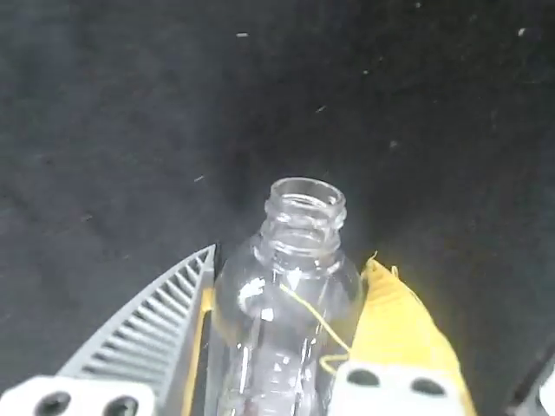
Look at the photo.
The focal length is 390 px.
The range offset of the spot at pixel (x=218, y=207) beyond the bottle near (x=300, y=294) is 36 mm.
The distance from the bottle near (x=300, y=294) to the spot at pixel (x=261, y=303) is 11 mm.
Out of the spot at pixel (x=127, y=380) and the spot at pixel (x=261, y=303), the one further from the camera is the spot at pixel (x=261, y=303).
The spot at pixel (x=153, y=88) appears at a camera distance of 125 mm.
Measured in 3D, the distance from the spot at pixel (x=355, y=43) to the spot at pixel (x=127, y=380) is 104 mm.
The z-distance from the camera to the spot at pixel (x=355, y=43) is 115 mm.
